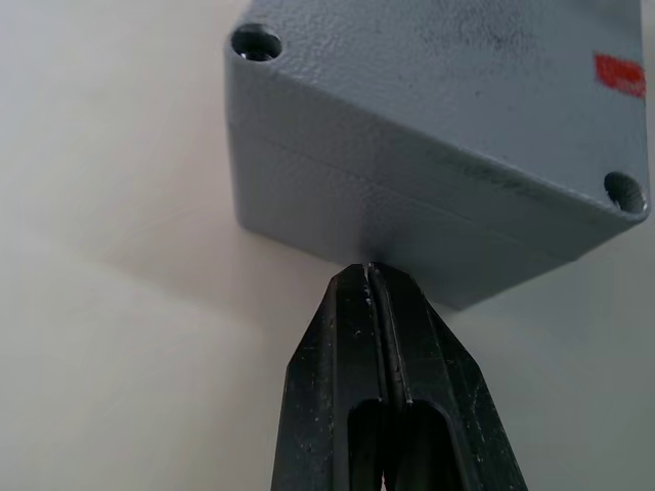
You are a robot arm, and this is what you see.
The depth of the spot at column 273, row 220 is 0.096 m.
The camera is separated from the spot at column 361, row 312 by 0.073 m.
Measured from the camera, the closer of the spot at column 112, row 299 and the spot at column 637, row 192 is the spot at column 637, row 192.
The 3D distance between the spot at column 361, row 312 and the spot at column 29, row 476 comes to 0.071 m.
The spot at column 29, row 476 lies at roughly 0.076 m from the camera.
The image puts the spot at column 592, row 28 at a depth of 0.082 m.
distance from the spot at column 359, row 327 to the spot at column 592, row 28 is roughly 0.077 m
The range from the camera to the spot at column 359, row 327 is 0.068 m.
